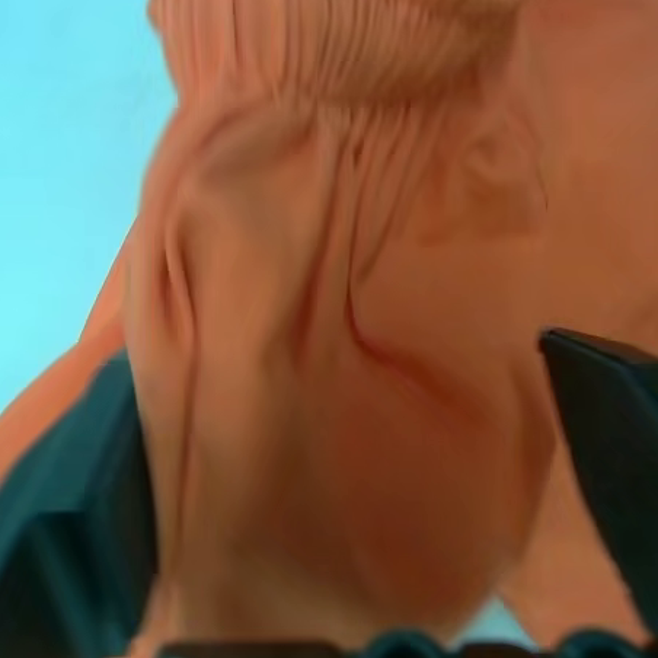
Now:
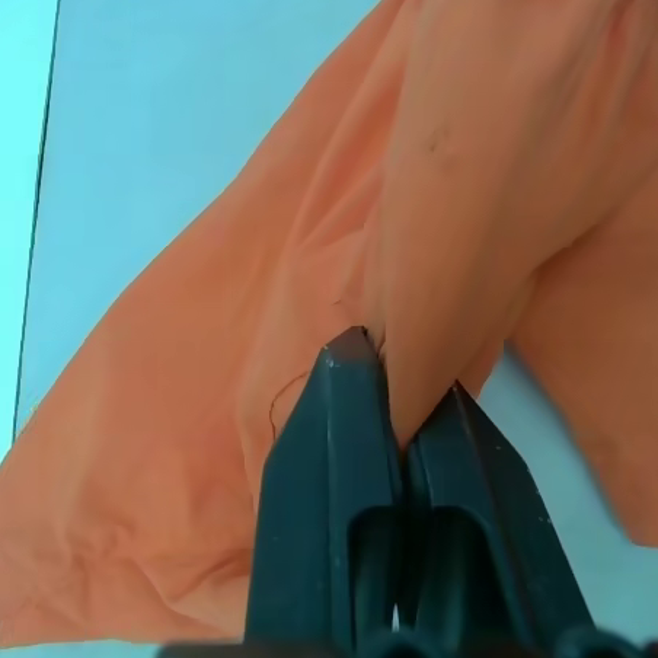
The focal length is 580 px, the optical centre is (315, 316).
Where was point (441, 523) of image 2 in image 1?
on the gripper
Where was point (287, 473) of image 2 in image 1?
on the gripper
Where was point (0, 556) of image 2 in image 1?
out of view
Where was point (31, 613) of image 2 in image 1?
out of view
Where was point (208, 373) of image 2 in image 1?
hidden
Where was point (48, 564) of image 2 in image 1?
out of view
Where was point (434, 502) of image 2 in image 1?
on the gripper
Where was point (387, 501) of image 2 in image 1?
on the gripper
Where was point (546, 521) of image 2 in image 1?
on the gripper
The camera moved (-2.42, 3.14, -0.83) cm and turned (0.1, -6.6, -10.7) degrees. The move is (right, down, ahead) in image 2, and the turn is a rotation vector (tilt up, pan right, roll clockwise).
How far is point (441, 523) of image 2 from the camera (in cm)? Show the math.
Match in image 1: it moves with the camera, so can't triangulate
Depth ≈ 6.3 cm
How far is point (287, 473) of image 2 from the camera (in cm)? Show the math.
Match in image 1: it moves with the camera, so can't triangulate
Depth ≈ 6.6 cm
